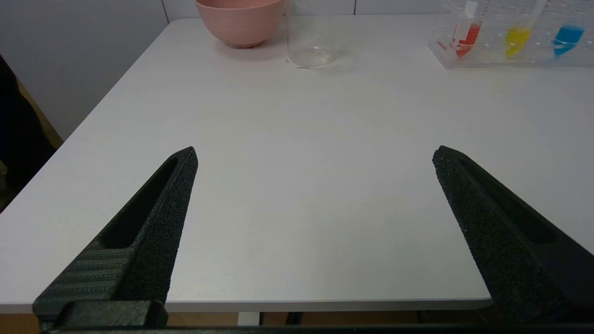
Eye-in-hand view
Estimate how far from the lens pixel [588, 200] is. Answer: 26.4 cm
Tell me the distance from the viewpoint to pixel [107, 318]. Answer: 5.6 cm
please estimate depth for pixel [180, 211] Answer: 10.1 cm
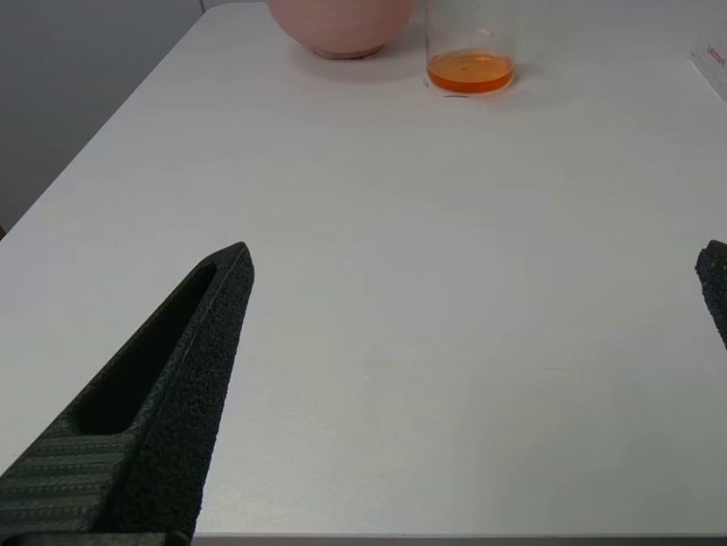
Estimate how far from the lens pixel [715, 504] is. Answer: 19.9 cm
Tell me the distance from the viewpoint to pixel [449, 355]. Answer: 26.7 cm
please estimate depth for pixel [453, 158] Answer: 38.5 cm
